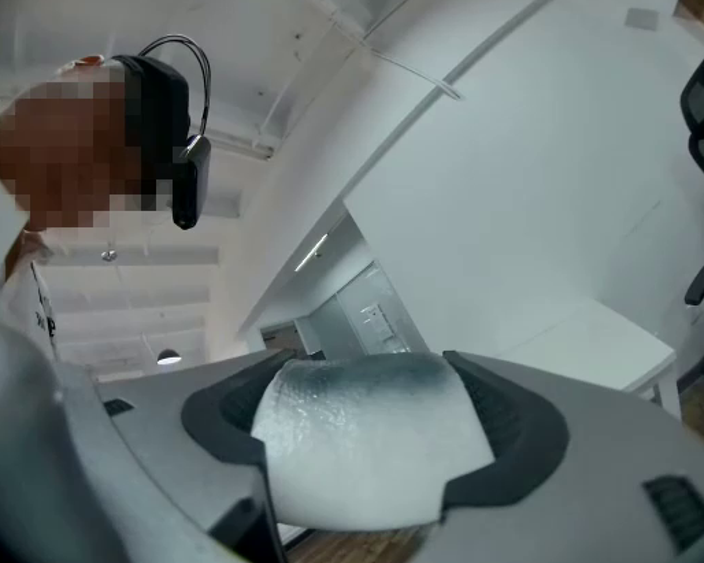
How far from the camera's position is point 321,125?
5.470 ft

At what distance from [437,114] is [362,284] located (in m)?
3.80

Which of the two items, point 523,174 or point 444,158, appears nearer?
point 523,174

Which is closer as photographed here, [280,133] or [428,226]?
[428,226]

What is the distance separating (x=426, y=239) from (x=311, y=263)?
4.53 m

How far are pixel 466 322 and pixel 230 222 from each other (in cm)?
398.9

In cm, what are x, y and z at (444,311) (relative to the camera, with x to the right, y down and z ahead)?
(55.8, 19.4, 118.8)

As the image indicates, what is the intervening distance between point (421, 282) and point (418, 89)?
1345 mm

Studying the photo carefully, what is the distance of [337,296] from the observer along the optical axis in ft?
16.89

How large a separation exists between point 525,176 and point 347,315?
4.60 m

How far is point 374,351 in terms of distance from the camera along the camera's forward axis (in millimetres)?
4655

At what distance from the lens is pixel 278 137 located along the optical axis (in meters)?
2.06

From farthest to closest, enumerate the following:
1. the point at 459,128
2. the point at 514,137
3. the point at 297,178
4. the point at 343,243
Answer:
1. the point at 343,243
2. the point at 297,178
3. the point at 459,128
4. the point at 514,137

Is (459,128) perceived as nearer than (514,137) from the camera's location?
No

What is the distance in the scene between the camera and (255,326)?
4.83 meters

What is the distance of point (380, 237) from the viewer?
56.79 inches

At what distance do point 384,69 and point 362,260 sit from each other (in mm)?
3527

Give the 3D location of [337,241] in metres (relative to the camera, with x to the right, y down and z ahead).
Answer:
(-0.336, -0.903, 4.640)

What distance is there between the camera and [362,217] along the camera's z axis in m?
1.53

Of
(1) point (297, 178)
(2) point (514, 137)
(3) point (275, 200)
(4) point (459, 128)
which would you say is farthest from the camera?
(3) point (275, 200)

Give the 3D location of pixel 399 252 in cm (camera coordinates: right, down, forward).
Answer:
(31.9, -19.1, 135.3)

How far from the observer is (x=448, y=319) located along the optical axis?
1.18 meters

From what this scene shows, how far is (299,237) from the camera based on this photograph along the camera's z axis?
2.03m
